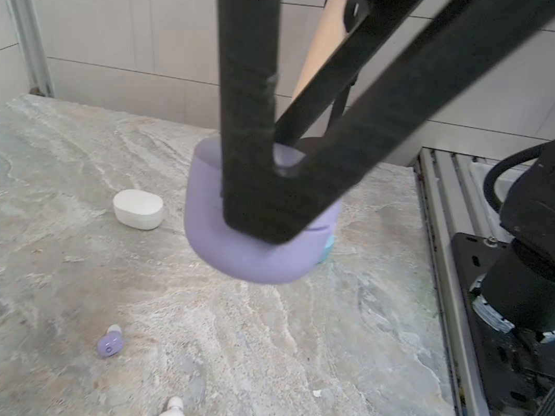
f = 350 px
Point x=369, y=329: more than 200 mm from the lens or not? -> yep
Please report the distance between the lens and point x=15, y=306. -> approx. 275 mm
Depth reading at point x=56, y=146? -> approx. 490 mm
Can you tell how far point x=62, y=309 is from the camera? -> approx. 281 mm
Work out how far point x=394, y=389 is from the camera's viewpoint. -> approx. 289 mm
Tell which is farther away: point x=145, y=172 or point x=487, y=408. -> point x=145, y=172
